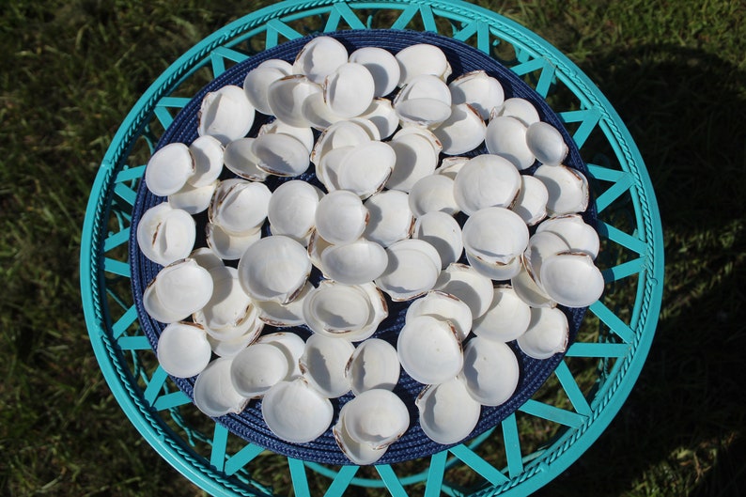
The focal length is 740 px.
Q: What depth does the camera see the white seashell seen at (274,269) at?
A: 0.598 m
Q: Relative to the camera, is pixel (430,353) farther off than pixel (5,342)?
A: no
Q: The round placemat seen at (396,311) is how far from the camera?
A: 0.621 m
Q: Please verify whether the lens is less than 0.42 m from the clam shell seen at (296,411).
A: no
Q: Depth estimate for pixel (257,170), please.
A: 0.627 m
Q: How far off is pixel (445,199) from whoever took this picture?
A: 0.619 m
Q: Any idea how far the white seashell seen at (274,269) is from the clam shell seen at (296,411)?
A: 0.116 m
